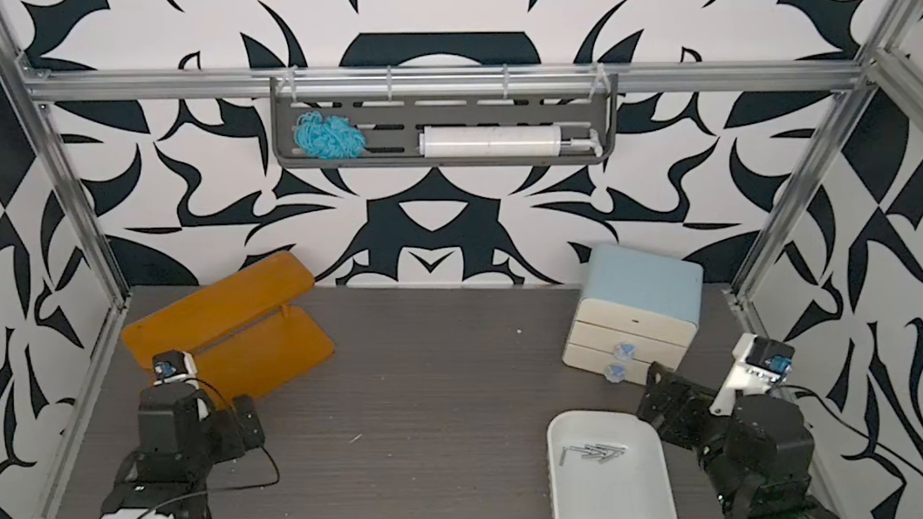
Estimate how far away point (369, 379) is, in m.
1.10
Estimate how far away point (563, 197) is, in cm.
111.3
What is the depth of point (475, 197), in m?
1.12
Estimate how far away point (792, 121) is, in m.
1.01
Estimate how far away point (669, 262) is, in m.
1.05
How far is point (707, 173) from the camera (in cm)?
108.3
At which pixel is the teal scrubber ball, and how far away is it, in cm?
(317, 133), 92.1 cm
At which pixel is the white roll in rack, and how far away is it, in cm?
(434, 141), 91.7 cm
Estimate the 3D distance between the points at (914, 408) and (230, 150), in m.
1.04
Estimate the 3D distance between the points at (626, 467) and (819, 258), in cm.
45.9
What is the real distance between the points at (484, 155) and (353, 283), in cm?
41.1
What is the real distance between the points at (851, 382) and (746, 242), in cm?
32.2
